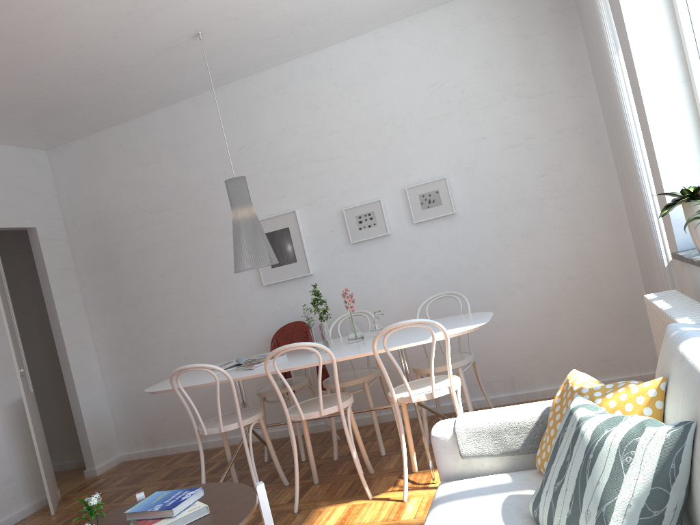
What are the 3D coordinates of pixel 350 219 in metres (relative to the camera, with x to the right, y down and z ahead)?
(0.00, -0.41, 4.63)

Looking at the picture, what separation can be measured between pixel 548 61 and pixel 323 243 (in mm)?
2074

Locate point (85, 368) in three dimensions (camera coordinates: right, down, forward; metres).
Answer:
(-2.34, 0.84, 5.37)

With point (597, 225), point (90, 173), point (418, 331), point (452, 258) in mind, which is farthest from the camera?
point (90, 173)

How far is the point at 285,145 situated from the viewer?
188 inches

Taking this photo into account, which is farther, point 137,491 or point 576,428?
point 137,491

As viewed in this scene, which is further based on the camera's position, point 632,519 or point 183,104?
point 183,104

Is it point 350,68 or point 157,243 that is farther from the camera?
point 157,243

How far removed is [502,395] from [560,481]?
118 inches

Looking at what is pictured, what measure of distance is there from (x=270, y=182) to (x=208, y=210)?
24.1 inches

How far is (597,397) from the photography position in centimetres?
175

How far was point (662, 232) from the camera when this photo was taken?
9.66 feet

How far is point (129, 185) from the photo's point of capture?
207 inches

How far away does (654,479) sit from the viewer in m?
1.29

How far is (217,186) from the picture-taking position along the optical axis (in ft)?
16.4

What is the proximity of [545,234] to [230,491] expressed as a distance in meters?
3.13

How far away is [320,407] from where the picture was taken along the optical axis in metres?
3.29

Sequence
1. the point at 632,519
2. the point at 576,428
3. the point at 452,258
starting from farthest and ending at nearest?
the point at 452,258, the point at 576,428, the point at 632,519

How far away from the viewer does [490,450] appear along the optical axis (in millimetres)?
2065

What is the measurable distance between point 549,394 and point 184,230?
3.19m

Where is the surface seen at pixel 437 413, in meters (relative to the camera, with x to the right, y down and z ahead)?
(0.55, 0.89, 3.83)

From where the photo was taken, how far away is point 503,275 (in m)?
4.36

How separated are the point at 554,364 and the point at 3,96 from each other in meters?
4.23
